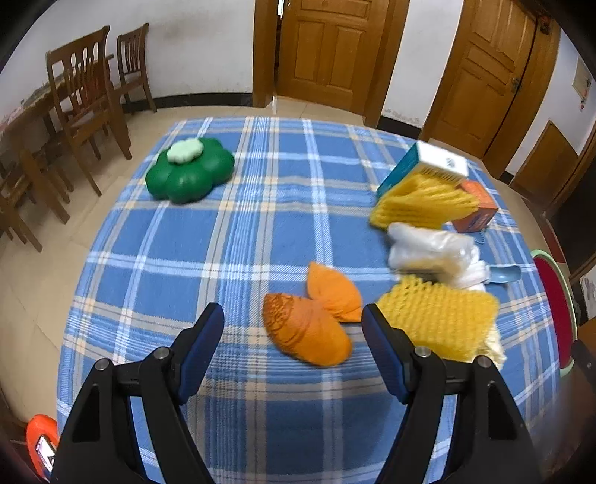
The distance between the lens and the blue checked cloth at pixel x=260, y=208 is 204 mm.
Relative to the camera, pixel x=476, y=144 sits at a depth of 1519 mm.
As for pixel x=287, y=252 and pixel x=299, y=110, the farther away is pixel x=299, y=110.
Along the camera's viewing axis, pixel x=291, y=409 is 115 mm out.
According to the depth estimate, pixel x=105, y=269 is 153 mm from the camera.
